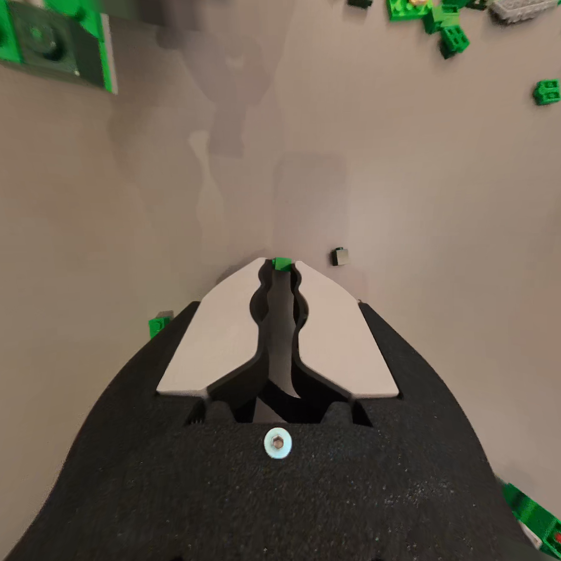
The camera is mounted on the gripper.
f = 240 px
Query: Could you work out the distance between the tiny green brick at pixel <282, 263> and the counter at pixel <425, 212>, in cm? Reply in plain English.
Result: Looks like 11.0 cm.
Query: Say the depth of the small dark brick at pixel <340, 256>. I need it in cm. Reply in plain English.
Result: 14.9 cm, roughly.
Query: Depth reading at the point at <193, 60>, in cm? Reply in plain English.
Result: Looks like 14.2 cm.
